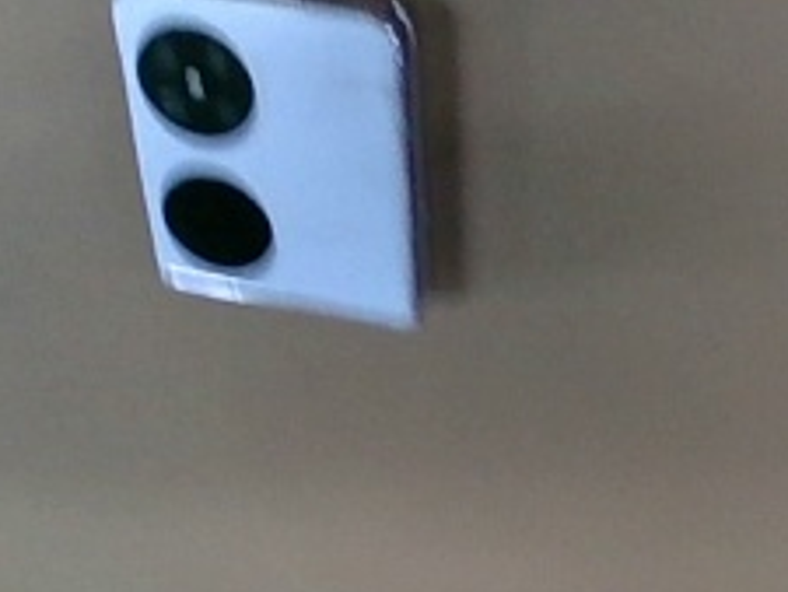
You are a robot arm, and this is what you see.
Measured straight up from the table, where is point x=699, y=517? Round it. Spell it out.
zero centimetres
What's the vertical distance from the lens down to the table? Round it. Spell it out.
twenty-seven centimetres
